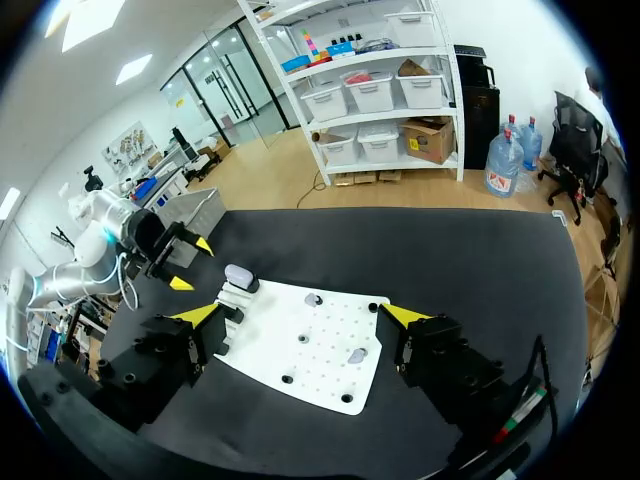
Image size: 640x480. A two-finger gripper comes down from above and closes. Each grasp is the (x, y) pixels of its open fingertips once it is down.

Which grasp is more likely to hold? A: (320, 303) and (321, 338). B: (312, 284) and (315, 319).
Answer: B

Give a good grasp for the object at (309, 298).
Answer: [[313, 291], [315, 311]]

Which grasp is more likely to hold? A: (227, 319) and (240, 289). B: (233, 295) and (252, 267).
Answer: B

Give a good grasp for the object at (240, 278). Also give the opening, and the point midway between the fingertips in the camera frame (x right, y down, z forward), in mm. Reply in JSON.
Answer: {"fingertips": [[237, 294], [251, 269]], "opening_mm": 50, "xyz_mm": [-106, 82, 338]}

